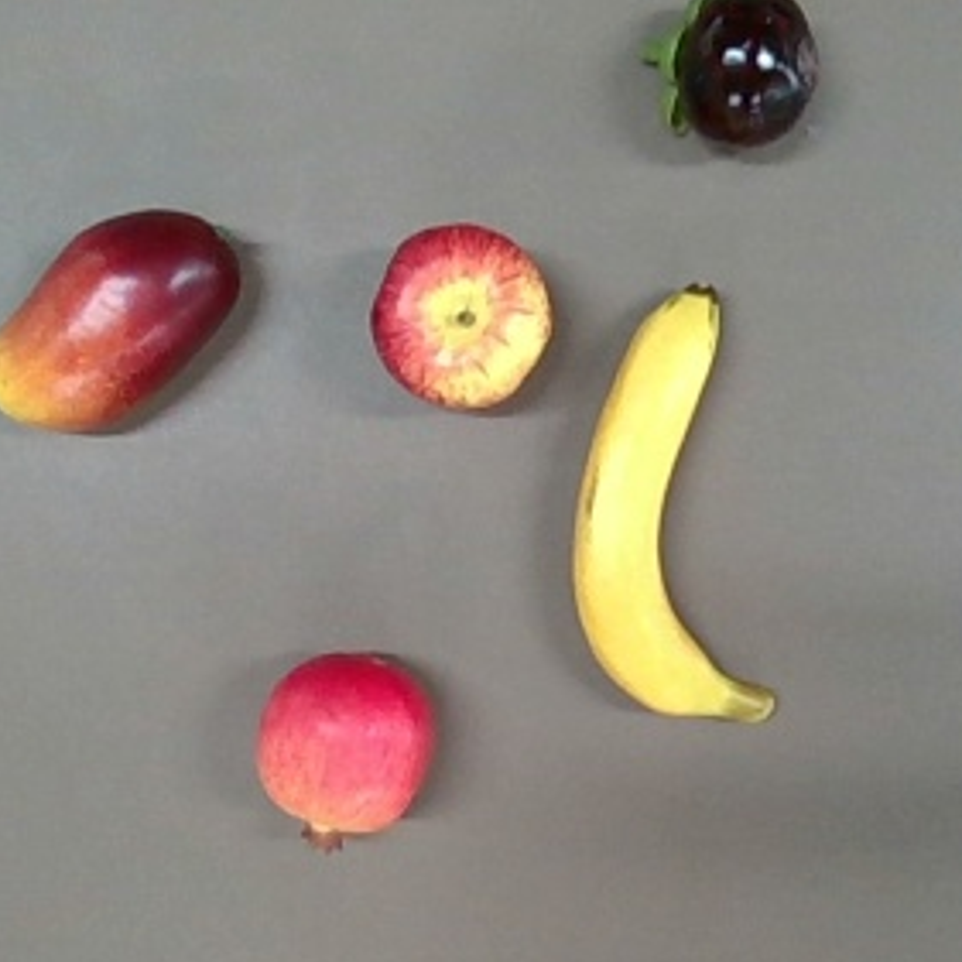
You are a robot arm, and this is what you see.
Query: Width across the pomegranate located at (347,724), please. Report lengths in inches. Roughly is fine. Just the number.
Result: 3
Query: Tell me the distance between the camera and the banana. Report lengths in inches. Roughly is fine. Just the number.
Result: 23
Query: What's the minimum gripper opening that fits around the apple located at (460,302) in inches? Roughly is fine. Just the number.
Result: 3
